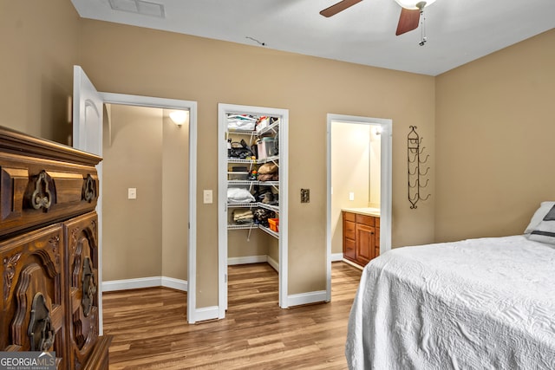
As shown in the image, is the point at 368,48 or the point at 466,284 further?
the point at 368,48

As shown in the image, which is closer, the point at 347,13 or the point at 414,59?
the point at 347,13

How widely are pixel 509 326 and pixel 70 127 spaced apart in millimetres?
2860

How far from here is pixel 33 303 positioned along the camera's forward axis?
589mm

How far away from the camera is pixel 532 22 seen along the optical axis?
2340 millimetres

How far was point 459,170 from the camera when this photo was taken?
326 centimetres

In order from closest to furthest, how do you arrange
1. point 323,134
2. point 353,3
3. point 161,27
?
point 353,3 < point 161,27 < point 323,134

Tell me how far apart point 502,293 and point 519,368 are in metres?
0.31

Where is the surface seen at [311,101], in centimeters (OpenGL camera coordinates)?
(37, 90, -298)

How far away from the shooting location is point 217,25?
7.89 ft

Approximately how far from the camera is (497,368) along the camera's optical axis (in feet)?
3.35

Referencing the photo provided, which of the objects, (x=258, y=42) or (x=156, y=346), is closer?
(x=156, y=346)

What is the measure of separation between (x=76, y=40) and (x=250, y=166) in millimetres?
2499

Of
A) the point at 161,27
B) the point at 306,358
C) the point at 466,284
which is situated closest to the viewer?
the point at 466,284

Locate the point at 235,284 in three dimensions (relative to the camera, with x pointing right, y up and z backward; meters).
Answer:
(-0.53, -1.26, -3.48)

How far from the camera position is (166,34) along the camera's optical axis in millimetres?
2496

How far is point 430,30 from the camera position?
250cm

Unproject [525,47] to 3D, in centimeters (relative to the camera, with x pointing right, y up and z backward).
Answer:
(236, 131, -262)

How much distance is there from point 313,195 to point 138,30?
2.25 m

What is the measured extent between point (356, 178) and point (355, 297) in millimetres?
3250

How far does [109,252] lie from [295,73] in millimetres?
2940

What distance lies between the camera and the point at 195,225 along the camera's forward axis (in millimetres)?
2578

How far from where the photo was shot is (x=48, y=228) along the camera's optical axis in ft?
2.22
